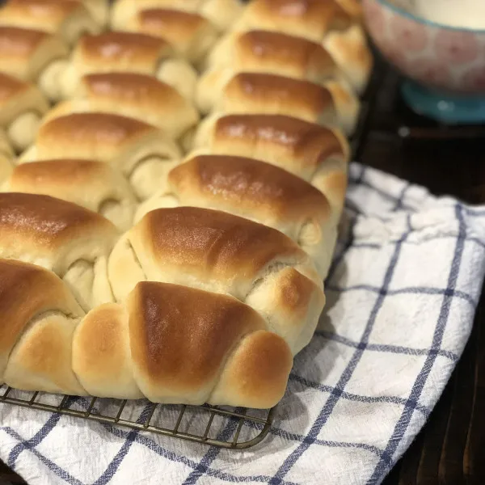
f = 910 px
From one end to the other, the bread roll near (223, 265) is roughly 9.1 cm.
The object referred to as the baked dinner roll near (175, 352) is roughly 8.9 cm long.
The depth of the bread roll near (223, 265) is 38.7 cm.
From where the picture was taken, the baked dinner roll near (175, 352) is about 36.6 cm away.
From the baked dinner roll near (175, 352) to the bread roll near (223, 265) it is 4.5 cm.
